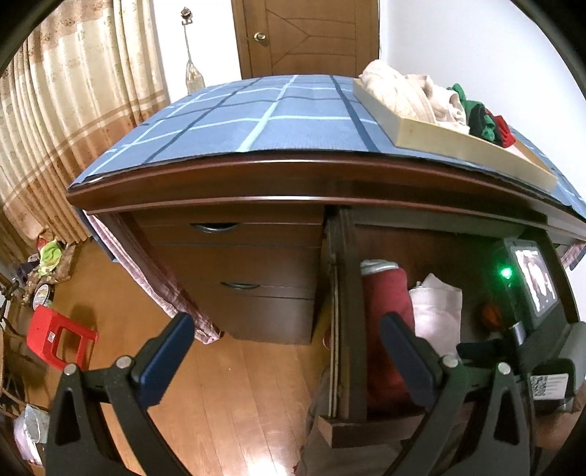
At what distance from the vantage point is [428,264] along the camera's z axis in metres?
0.27

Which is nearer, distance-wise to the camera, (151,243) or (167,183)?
(167,183)

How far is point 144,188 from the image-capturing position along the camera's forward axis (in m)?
0.20

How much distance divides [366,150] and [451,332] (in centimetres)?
21.5

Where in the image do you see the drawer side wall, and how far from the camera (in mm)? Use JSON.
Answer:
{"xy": [348, 311], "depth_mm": 160}

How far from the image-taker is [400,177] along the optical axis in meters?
0.17

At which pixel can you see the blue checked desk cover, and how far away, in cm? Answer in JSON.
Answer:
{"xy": [256, 116], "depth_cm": 24.2}

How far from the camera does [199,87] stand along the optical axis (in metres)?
0.95

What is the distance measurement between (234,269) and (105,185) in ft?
0.86

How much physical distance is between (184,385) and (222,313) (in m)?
0.41

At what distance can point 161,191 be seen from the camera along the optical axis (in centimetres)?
20.5

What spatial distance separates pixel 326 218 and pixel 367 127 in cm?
12.1

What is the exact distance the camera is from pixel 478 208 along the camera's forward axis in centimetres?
18.5

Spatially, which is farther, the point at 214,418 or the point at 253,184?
the point at 214,418

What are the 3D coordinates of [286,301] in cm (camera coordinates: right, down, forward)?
(-0.1, 10.8, 47.3)

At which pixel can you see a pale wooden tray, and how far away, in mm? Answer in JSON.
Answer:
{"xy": [439, 135], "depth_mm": 153}

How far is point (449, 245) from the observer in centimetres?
28.9

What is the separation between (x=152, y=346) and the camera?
7.2 centimetres

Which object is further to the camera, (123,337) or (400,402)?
(123,337)

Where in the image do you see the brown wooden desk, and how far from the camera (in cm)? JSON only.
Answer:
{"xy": [256, 182], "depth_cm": 19.4}

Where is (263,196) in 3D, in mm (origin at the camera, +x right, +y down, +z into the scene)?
(-23, -53, 214)
